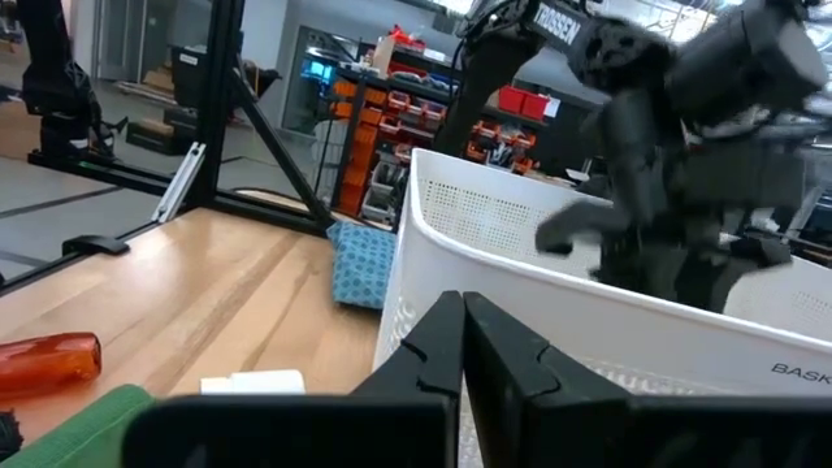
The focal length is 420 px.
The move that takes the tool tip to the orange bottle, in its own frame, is 0.267 m to the left, 0.128 m down and 0.144 m forward.
